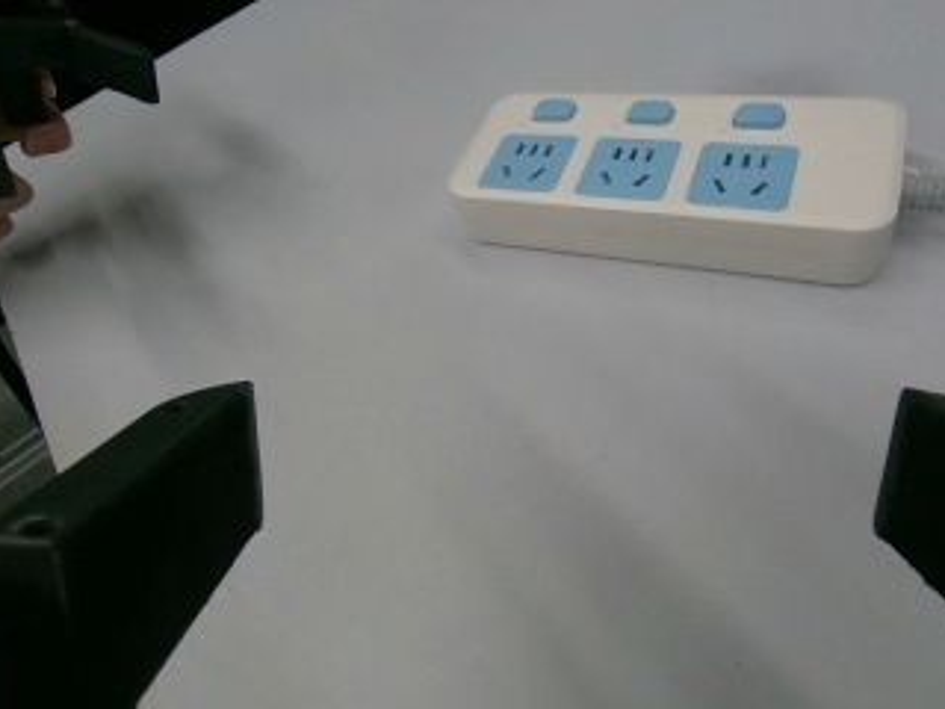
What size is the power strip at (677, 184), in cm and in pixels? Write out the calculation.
Actual span ~ 16.3 cm
Endpoints: (453, 176), (899, 192)
Apparent span = sqrt((899 - 453)**2 + (192 - 176)**2) = 446 px
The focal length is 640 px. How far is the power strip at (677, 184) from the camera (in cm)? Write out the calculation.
Depth = focal length * actual span / apparent span = 640 * 16.3 / 446 = 23.4 cm
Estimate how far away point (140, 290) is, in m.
0.333
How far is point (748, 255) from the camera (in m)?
0.231
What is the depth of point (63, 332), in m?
0.330
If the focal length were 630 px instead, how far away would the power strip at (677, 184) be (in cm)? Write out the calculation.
Depth = focal length * actual span / apparent span = 630 * 16.3 / 446 = 23.0 cm
